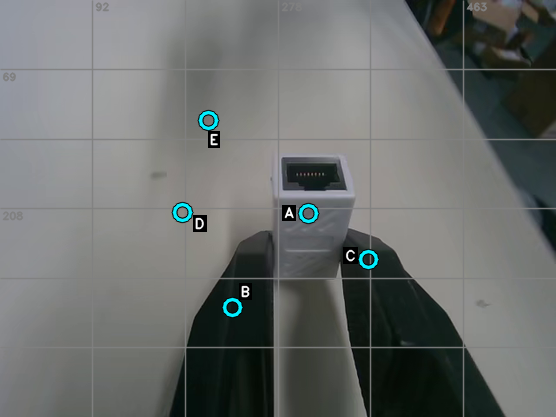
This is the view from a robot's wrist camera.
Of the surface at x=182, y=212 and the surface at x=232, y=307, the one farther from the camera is the surface at x=182, y=212.
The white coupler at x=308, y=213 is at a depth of 9 cm.
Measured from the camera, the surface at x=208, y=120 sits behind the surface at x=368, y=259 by 9 cm.
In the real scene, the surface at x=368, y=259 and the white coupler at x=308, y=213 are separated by 2 cm, point to point.
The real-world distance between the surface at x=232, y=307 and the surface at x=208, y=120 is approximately 12 cm.
